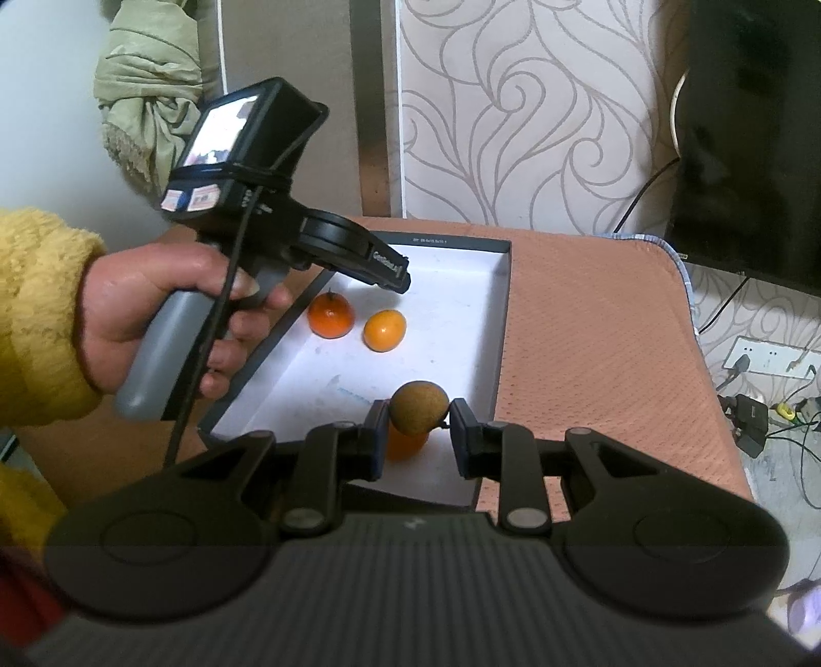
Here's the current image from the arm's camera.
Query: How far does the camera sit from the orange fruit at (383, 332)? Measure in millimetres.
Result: 301 millimetres
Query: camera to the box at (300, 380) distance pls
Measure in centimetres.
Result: 29.0 centimetres
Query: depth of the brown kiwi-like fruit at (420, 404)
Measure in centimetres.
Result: 13.8 centimetres
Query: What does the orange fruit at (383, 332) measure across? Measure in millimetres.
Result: 37 millimetres
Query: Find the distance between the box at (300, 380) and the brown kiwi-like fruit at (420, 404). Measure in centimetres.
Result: 18.0 centimetres
